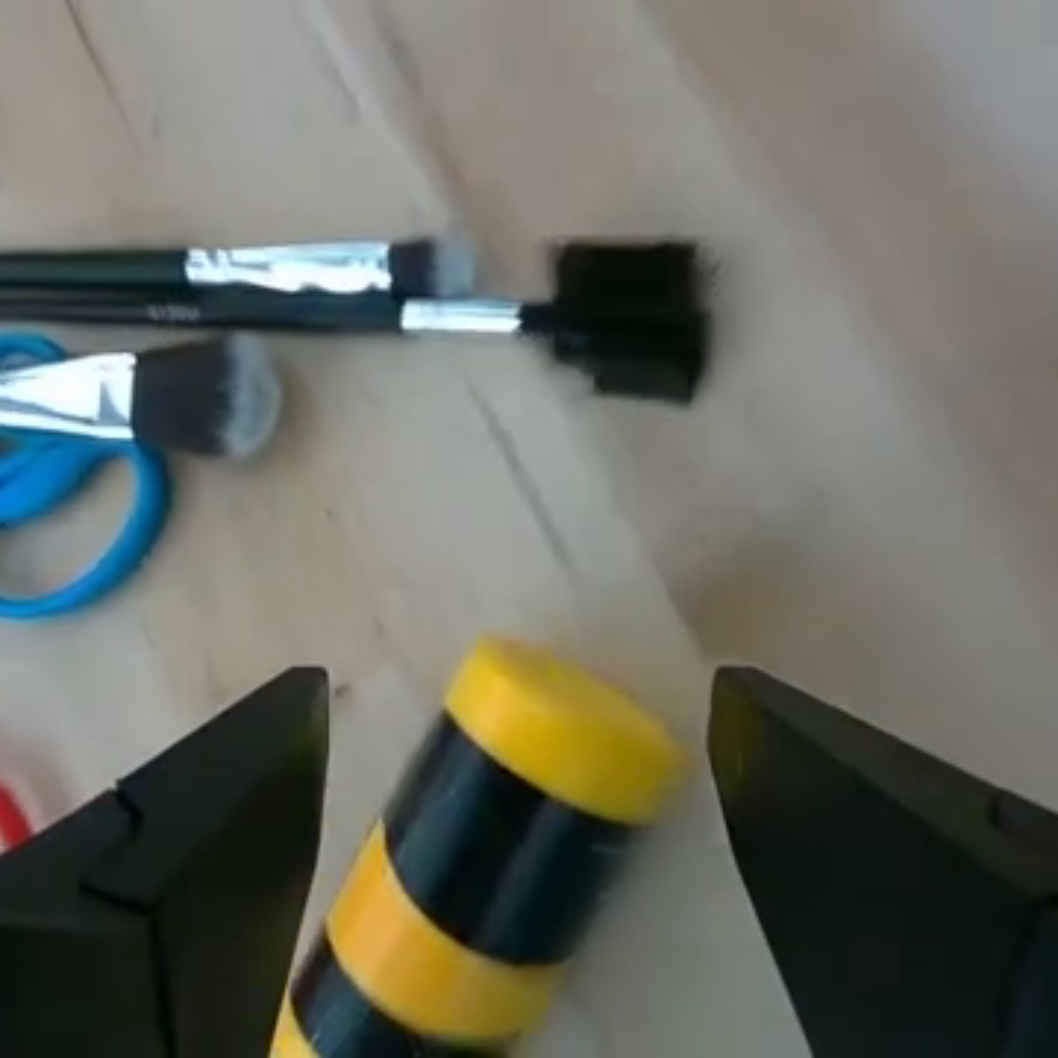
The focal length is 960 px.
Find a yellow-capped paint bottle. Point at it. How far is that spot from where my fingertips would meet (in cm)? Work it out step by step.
Where the fingertips would meet: at (526, 704), depth ≈ 11.0 cm
Yellow-capped paint bottle: at (489, 853), depth ≈ 12.3 cm
Forward = object depth - fingertip depth = 12.3 - 11.0 = 1.3 cm
Right of the fingertips ≈ -0.3 cm
Down from the fingertips ≈ 2.2 cm
Straight-line distance = √(forward² + right² + down²) = √(1.3² + (-0.3)² + 2.2²) = 2.6 cm
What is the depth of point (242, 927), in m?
0.075
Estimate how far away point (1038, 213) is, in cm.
13.2
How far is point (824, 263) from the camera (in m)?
0.141
